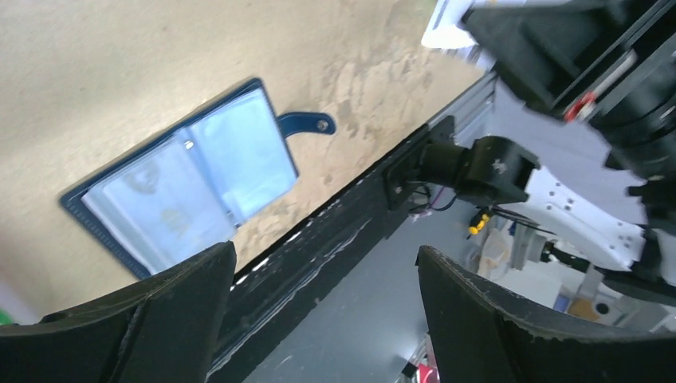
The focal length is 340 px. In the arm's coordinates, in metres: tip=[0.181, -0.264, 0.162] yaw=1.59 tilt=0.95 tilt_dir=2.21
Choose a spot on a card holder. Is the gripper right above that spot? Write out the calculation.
Card holder: pixel (165, 205)
Where the gripper would land: (174, 181)
Gap right in the picture ≈ -0.008 m
Gap up in the picture ≈ -0.016 m
Picture right, in the arm's axes = (cos(yaw), sin(yaw)) = (cos(1.59), sin(1.59)) = (-0.019, 1.000)
Picture up, in the arm's axes = (-sin(yaw), cos(yaw)) = (-1.000, -0.019)
Move = gap right · picture right + gap up · picture up = -0.008 · (-0.019, 1.000) + (-0.016) · (-1.000, -0.019) = (0.016, -0.008) m
New position = tip + move = (0.181, -0.264) + (0.016, -0.008) = (0.197, -0.272) m
Length of the move = √(0.016² + (-0.008)²) = 0.018 m
Lined up (within 0.02 m)? 0.018 < 0.02, so yes
